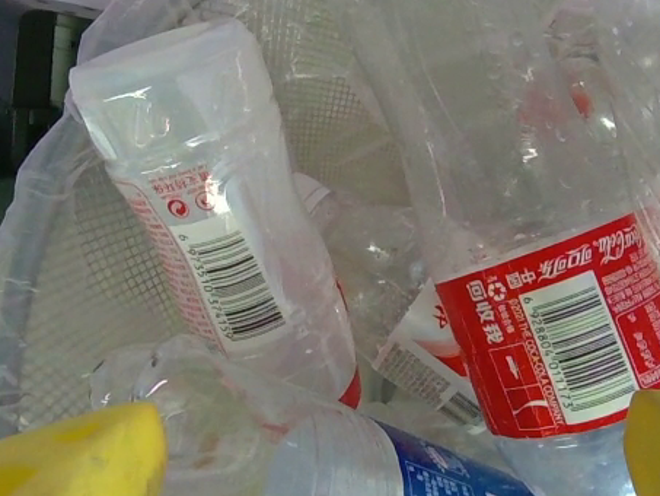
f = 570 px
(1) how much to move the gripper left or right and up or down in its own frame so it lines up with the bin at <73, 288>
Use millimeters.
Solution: It's 94 mm left and 21 mm down.
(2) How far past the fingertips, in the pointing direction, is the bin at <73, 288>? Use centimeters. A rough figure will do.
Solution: I'd say 7 cm.
